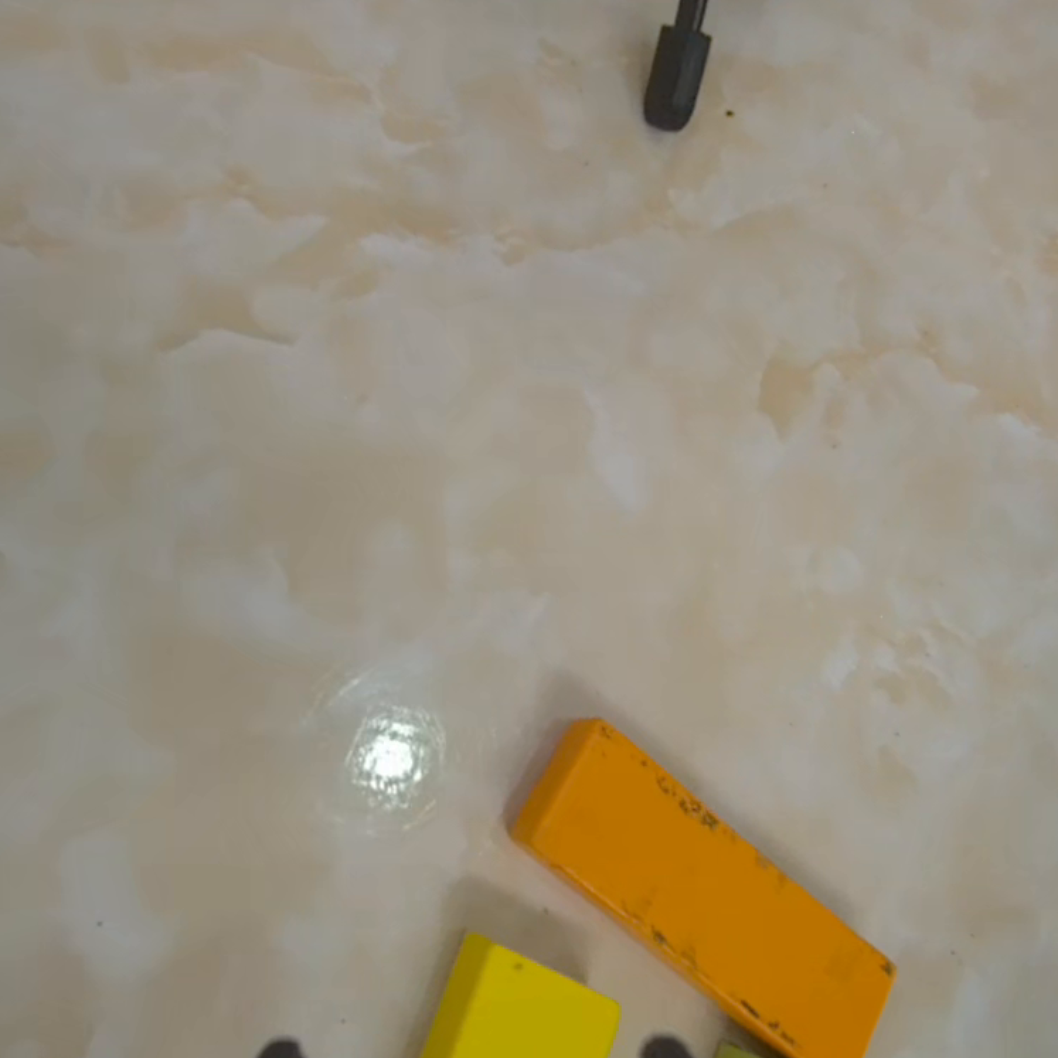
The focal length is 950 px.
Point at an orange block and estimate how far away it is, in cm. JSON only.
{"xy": [609, 825], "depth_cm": 18.8}
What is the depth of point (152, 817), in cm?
17.3
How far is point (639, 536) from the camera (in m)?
0.218
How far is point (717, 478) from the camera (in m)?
0.228
